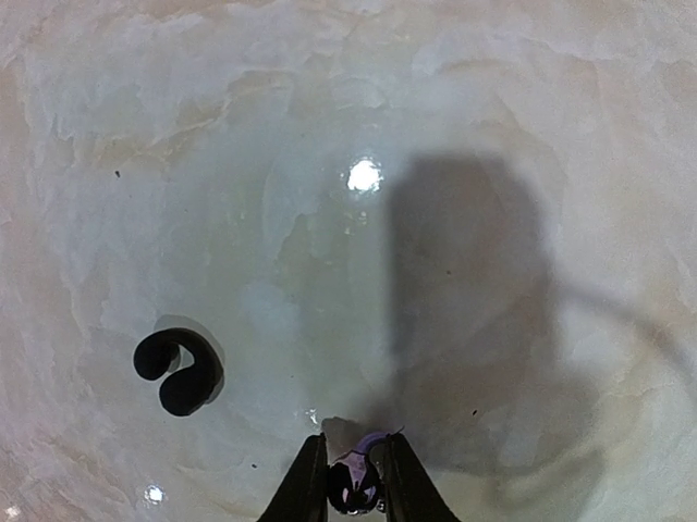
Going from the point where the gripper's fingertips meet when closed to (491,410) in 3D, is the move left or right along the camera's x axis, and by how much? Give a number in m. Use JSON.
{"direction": "right", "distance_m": 0.038}

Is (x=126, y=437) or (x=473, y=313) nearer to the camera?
(x=473, y=313)

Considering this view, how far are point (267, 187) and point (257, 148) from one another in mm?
11

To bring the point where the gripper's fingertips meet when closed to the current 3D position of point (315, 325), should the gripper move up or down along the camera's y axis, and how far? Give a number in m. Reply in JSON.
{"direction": "up", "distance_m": 0.035}

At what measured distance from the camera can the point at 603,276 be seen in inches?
3.27

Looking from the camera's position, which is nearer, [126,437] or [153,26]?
[153,26]

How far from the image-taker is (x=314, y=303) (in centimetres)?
9.6

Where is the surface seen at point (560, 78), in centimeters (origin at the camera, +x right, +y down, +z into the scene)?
(5.5, -4.7, 7.8)

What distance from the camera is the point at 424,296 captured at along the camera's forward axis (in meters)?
0.09

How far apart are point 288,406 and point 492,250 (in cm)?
7.1

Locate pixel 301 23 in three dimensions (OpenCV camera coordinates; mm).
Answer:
(-13, -65, 87)

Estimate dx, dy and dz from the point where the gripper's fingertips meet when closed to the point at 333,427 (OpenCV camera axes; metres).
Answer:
(-0.006, -0.004, 0.007)

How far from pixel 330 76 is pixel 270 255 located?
0.05 meters

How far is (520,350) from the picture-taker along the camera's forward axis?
0.293 feet

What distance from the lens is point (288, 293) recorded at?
3.82 inches

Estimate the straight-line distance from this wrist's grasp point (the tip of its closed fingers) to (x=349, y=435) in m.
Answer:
0.007

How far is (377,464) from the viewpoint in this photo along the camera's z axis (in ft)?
0.30

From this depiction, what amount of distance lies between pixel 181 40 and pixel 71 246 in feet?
0.27

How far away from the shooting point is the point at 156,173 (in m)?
0.10

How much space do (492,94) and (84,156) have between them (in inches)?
5.13

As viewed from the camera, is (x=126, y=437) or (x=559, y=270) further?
(x=126, y=437)

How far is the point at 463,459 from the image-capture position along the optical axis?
0.314ft

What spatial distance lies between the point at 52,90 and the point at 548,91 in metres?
0.17

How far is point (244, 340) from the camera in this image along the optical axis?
10.1 cm

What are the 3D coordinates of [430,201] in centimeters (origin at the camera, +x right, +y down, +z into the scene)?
(2.0, -1.4, 8.8)
